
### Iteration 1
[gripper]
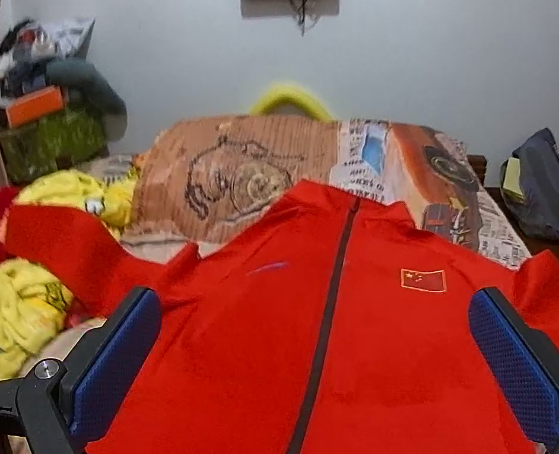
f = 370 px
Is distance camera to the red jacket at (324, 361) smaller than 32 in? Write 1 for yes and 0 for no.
1
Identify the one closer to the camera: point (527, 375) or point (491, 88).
point (527, 375)
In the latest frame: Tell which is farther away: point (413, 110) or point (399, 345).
point (413, 110)

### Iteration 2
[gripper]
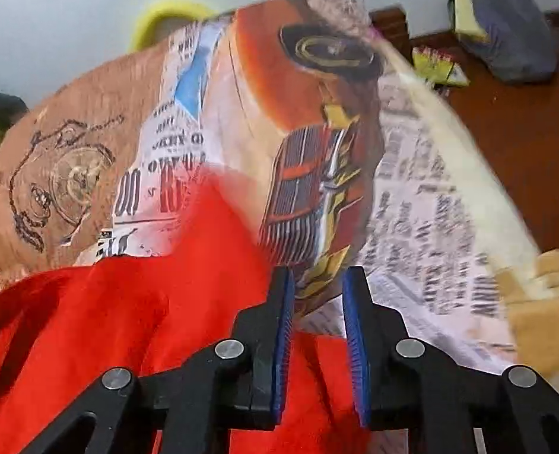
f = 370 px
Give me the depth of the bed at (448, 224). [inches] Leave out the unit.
10.5
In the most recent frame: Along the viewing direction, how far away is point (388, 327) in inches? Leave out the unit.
3.5
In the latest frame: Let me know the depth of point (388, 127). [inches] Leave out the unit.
14.4
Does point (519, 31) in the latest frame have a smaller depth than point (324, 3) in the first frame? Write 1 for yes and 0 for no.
1
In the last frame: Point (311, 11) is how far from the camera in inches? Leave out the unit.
20.0
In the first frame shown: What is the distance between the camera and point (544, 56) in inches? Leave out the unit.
45.0
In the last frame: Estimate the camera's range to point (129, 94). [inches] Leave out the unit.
21.6
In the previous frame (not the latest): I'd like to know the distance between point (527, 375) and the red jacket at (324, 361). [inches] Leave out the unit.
11.6
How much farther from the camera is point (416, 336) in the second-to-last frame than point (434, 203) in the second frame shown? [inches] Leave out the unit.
2.7
